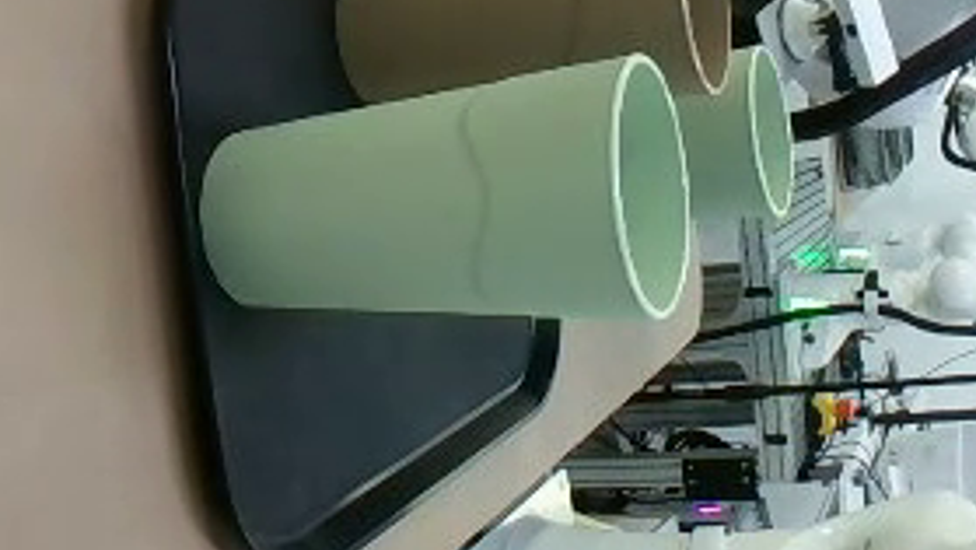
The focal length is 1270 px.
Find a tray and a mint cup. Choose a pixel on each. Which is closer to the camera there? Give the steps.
Tray: at (334, 415), depth ≈ 50.8 cm
Mint cup: at (526, 194), depth ≈ 38.5 cm
Depths: 38.5 < 50.8
Answer: mint cup
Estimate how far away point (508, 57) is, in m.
0.51
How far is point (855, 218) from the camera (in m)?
2.88
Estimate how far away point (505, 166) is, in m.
0.39
